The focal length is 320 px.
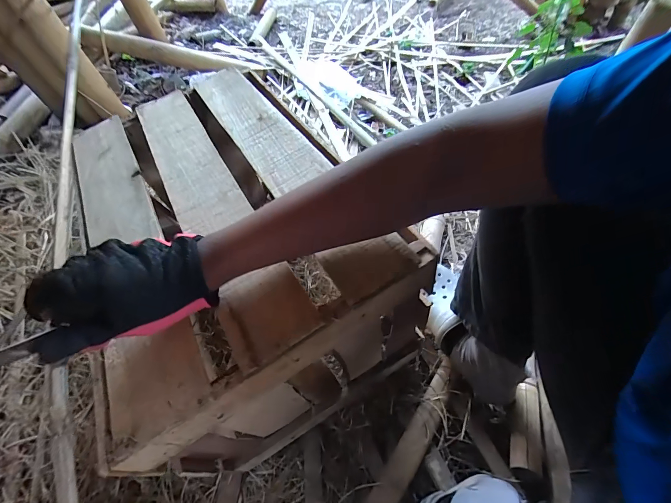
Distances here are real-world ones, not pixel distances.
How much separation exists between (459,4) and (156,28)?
1584mm

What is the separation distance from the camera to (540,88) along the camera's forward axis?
0.250 metres

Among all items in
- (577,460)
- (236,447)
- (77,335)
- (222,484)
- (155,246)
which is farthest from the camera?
(222,484)

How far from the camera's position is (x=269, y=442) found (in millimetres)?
529

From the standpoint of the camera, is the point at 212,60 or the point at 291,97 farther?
the point at 212,60

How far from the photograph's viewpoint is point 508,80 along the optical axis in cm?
127.0

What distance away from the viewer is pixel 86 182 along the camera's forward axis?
519 mm

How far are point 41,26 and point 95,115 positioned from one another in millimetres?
285

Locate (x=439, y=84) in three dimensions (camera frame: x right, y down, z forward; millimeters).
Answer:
(430, -688, 1335)

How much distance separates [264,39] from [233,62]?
0.181 meters

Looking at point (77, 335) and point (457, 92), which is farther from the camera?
point (457, 92)

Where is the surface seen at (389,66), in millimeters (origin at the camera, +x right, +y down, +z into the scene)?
(241, -820, 1433)

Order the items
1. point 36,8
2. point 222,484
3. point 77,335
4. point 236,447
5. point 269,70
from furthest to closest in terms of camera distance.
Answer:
point 269,70 → point 36,8 → point 222,484 → point 236,447 → point 77,335

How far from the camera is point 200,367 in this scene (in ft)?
1.037

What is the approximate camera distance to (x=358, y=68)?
149.8 centimetres

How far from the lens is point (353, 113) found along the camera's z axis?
1.222 meters

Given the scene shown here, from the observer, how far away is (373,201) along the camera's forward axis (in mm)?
306

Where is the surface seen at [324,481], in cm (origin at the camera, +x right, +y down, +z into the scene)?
(-1.9, 41.2, 57.9)

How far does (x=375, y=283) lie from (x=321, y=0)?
221.6 cm

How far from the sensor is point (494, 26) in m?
1.633

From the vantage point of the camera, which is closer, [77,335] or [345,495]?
[77,335]

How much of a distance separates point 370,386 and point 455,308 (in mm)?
208

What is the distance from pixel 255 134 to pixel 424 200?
1.121 feet
